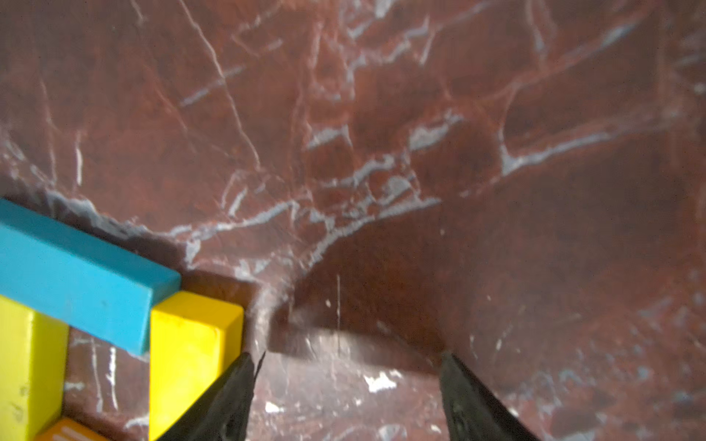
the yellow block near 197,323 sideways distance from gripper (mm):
left: 54
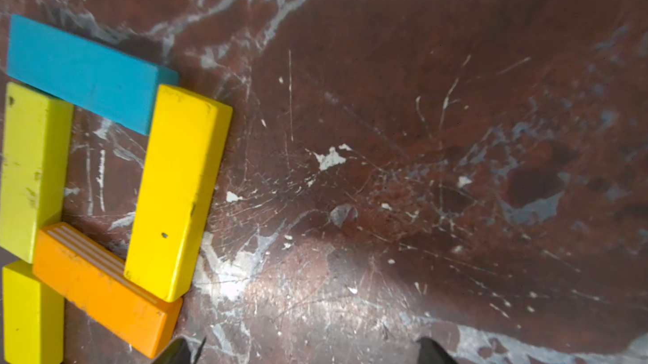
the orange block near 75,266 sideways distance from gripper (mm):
left: 121
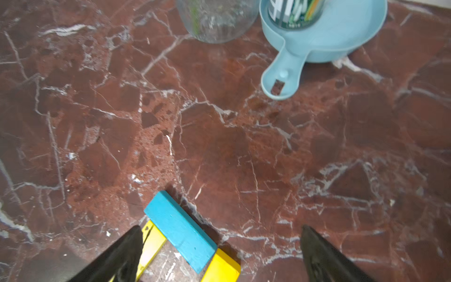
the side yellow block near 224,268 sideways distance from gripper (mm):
right: 4
